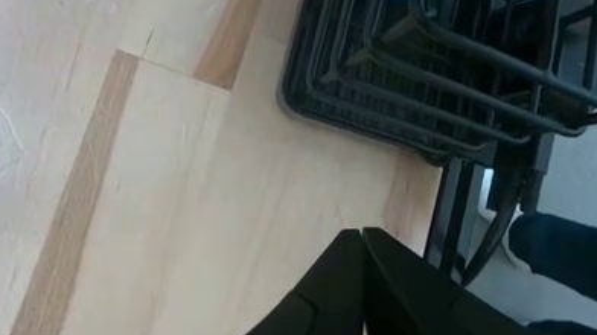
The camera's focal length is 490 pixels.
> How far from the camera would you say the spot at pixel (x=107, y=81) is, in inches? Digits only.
6.9
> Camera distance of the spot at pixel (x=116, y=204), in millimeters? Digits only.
174
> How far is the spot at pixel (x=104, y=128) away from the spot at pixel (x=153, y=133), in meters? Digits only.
0.016
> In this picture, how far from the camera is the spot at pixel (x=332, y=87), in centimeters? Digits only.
16.9
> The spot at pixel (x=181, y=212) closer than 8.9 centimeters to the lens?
No
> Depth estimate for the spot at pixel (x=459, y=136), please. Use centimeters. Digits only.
18.6
